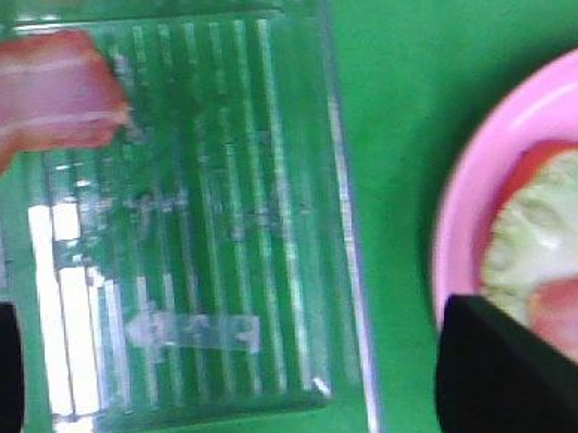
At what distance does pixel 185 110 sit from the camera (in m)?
0.306

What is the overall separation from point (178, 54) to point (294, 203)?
0.081 meters

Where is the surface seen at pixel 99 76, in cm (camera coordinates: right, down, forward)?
(-7.8, -5.7, 29.3)

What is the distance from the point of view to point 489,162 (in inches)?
12.56

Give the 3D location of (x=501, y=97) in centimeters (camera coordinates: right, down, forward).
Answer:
(9.4, -5.3, 33.4)

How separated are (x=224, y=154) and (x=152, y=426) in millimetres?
117

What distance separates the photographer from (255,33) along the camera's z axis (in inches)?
12.19

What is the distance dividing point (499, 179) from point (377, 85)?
66 mm

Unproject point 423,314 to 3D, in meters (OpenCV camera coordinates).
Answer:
(0.058, 0.043, 0.333)

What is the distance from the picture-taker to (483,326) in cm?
10.9

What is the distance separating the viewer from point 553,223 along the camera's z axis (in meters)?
0.312

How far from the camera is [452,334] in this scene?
0.118 meters

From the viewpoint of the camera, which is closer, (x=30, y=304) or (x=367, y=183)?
(x=30, y=304)

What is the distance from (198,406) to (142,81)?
13.9 cm

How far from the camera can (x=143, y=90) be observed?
0.302 m

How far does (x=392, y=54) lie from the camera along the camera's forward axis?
324 mm

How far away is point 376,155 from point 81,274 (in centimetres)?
13.6

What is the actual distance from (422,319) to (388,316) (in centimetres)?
1.6

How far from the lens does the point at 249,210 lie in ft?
1.028
